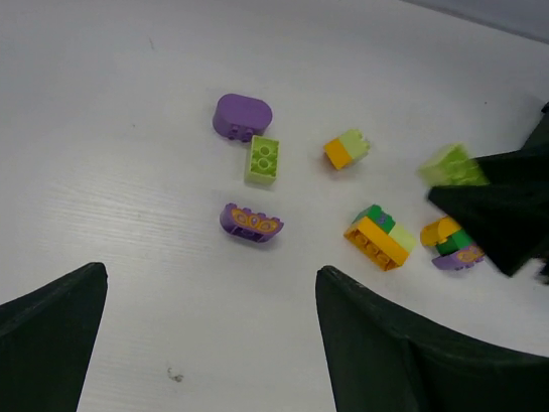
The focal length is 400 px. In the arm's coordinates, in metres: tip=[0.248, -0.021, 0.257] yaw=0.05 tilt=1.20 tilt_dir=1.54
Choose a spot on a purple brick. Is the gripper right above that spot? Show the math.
Purple brick: pixel (250, 226)
Spot straight below the gripper: (163, 321)
Offset right in the picture ≈ 0.079 m
Offset up in the picture ≈ 0.091 m
Picture right, in the arm's axes = (cos(yaw), sin(yaw)) = (cos(0.05), sin(0.05)) = (0.999, 0.050)
Picture up, in the arm's axes = (-sin(yaw), cos(yaw)) = (-0.050, 0.999)
Move = offset right × picture right + offset up × picture up = 0.079 × (0.999, 0.050) + 0.091 × (-0.050, 0.999) = (0.074, 0.095) m
New position = tip + move = (0.248, -0.021) + (0.074, 0.095) = (0.322, 0.074) m
Length of the move = √(0.074² + 0.095²) = 0.120 m
Lined up (within 0.02 m)? 0.120 ≥ 0.02, so no
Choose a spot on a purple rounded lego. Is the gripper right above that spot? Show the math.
Purple rounded lego: pixel (241, 116)
Spot straight below the gripper: (163, 321)
Offset right in the picture ≈ 0.070 m
Offset up in the picture ≈ 0.215 m
Picture right, in the arm's axes = (cos(yaw), sin(yaw)) = (cos(0.05), sin(0.05)) = (0.999, 0.050)
Picture up, in the arm's axes = (-sin(yaw), cos(yaw)) = (-0.050, 0.999)
Move = offset right × picture right + offset up × picture up = 0.070 × (0.999, 0.050) + 0.215 × (-0.050, 0.999) = (0.059, 0.218) m
New position = tip + move = (0.248, -0.021) + (0.059, 0.218) = (0.307, 0.197) m
Length of the move = √(0.059² + 0.218²) = 0.226 m
Lined up (within 0.02 m)? 0.226 ≥ 0.02, so no
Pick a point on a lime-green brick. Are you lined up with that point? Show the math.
Lime-green brick: pixel (261, 170)
Spot straight below the gripper: (163, 321)
Offset right in the picture ≈ 0.096 m
Offset up in the picture ≈ 0.160 m
Picture right, in the arm's axes = (cos(yaw), sin(yaw)) = (cos(0.05), sin(0.05)) = (0.999, 0.050)
Picture up, in the arm's axes = (-sin(yaw), cos(yaw)) = (-0.050, 0.999)
Move = offset right × picture right + offset up × picture up = 0.096 × (0.999, 0.050) + 0.160 × (-0.050, 0.999) = (0.088, 0.165) m
New position = tip + move = (0.248, -0.021) + (0.088, 0.165) = (0.336, 0.144) m
Length of the move = √(0.088² + 0.165²) = 0.187 m
Lined up (within 0.02 m)? 0.187 ≥ 0.02, so no
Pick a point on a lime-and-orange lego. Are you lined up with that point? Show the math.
Lime-and-orange lego: pixel (364, 234)
Spot straight below the gripper: (163, 321)
Offset right in the picture ≈ 0.205 m
Offset up in the picture ≈ 0.092 m
Picture right, in the arm's axes = (cos(yaw), sin(yaw)) = (cos(0.05), sin(0.05)) = (0.999, 0.050)
Picture up, in the arm's axes = (-sin(yaw), cos(yaw)) = (-0.050, 0.999)
Move = offset right × picture right + offset up × picture up = 0.205 × (0.999, 0.050) + 0.092 × (-0.050, 0.999) = (0.200, 0.102) m
New position = tip + move = (0.248, -0.021) + (0.200, 0.102) = (0.448, 0.081) m
Length of the move = √(0.200² + 0.102²) = 0.225 m
Lined up (within 0.02 m)? 0.225 ≥ 0.02, so no
